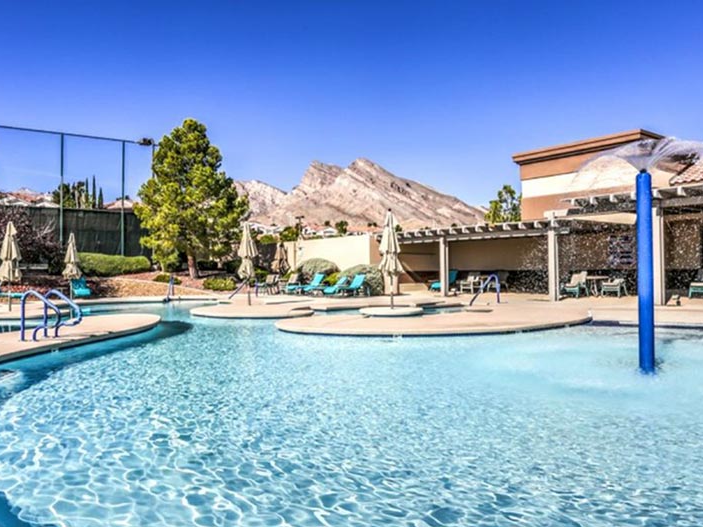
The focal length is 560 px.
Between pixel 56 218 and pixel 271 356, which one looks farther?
pixel 56 218

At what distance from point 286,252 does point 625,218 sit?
15.3 meters

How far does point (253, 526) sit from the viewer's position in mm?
3215

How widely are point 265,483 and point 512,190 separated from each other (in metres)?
42.3

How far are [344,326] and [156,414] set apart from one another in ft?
18.3

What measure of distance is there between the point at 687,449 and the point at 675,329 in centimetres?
753

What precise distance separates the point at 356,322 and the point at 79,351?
5.13 metres

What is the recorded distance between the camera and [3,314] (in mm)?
13963

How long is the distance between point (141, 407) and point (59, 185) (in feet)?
86.4

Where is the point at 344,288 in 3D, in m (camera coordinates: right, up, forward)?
(-0.26, -0.90, 20.09)

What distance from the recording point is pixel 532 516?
10.9ft

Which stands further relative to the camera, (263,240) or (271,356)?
(263,240)

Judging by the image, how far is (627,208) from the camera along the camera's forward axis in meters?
15.7

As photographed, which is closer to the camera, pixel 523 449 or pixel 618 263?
pixel 523 449

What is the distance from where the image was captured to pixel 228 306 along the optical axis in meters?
15.8

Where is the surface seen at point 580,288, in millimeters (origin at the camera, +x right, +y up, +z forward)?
(7462, -817, 18526)

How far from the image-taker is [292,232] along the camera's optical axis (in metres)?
35.0

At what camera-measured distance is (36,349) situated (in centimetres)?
833

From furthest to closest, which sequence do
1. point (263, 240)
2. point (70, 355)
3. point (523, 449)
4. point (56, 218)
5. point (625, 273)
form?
point (263, 240)
point (56, 218)
point (625, 273)
point (70, 355)
point (523, 449)

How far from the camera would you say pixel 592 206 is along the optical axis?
53.1 ft

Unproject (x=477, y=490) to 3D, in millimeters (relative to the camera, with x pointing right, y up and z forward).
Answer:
(827, -1492, 3712)

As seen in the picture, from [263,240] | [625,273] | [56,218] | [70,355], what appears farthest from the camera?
[263,240]

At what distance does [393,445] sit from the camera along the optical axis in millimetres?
4633
